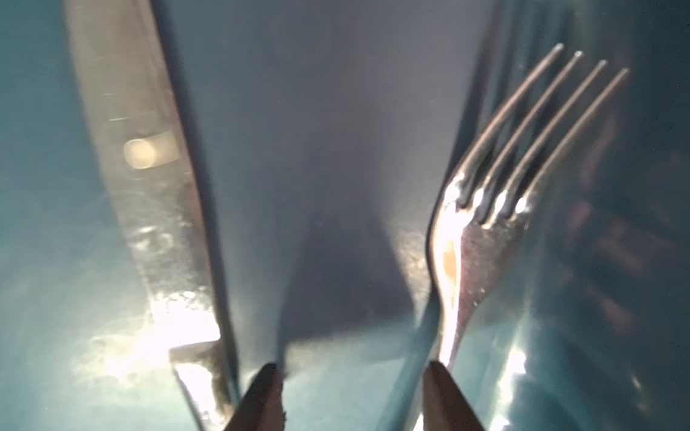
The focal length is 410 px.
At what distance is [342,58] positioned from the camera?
83 mm

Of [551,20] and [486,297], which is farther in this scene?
[486,297]

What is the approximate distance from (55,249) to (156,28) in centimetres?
5.1

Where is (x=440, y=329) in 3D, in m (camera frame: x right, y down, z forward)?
(0.025, 0.027, 0.110)

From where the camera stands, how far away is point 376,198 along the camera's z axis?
9.5 centimetres

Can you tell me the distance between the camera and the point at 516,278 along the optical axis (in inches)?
4.20

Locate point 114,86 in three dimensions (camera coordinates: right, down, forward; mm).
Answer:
(-46, -24, 80)

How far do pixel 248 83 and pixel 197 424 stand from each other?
0.264 ft

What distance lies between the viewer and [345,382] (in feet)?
0.368

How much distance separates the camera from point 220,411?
10.7 cm

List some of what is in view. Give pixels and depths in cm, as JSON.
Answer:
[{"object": "fork", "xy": [488, 206], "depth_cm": 9.8}, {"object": "knife", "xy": [129, 104], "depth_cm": 8.1}]

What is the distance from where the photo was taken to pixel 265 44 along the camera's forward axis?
80 millimetres

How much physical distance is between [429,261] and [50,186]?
0.280ft

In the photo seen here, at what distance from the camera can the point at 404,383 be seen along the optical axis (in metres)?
0.115

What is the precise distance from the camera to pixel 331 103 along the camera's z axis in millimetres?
86

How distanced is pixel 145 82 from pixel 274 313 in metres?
0.057

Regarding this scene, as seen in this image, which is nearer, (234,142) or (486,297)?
(234,142)
